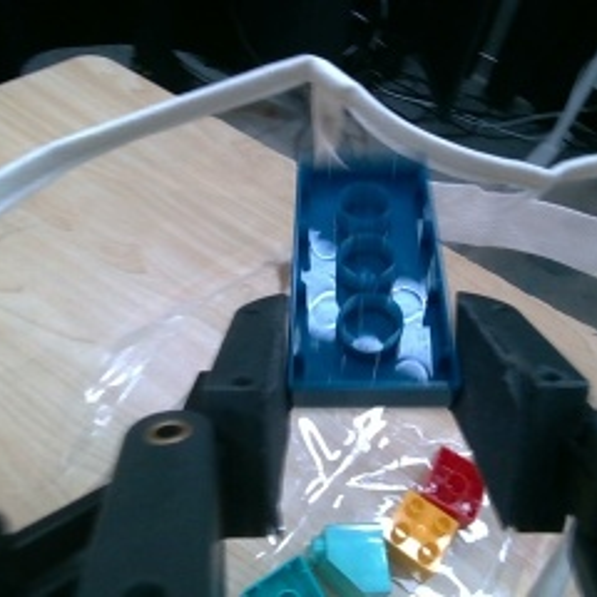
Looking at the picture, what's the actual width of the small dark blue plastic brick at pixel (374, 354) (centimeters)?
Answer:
2.9 cm.
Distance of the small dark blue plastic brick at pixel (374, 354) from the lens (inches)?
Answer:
3.7 in.
